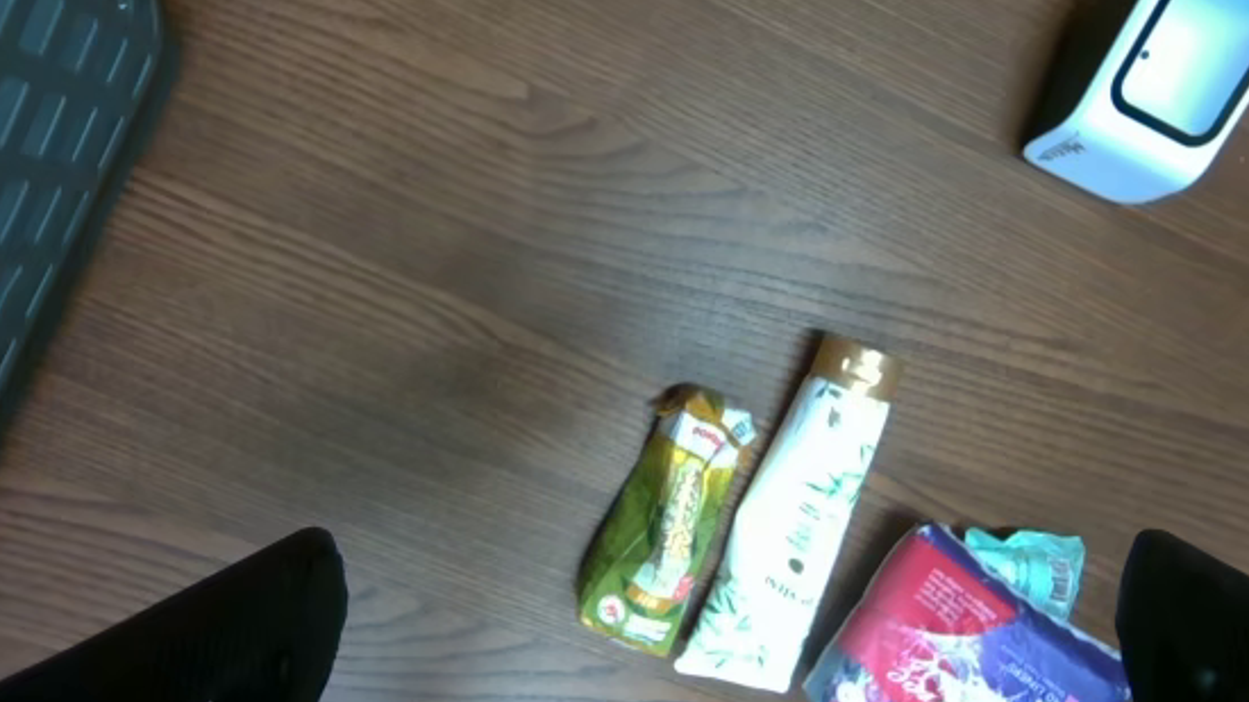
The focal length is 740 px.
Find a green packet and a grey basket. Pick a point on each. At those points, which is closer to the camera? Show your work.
Green packet: pixel (648, 550), depth ~ 38.4 cm
Grey basket: pixel (82, 55), depth ~ 29.8 cm
Depths: 29.8 < 38.4
Answer: grey basket
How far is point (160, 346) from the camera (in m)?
0.376
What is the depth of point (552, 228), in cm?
41.1
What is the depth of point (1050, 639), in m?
0.388
